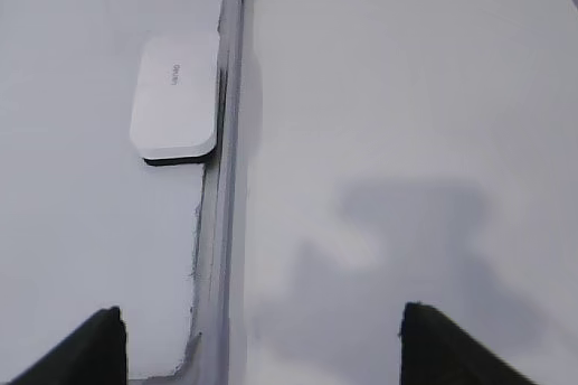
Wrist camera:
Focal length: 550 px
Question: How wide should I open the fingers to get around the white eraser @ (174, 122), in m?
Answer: 0.06 meters.

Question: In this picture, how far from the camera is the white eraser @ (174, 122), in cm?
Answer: 39 centimeters.

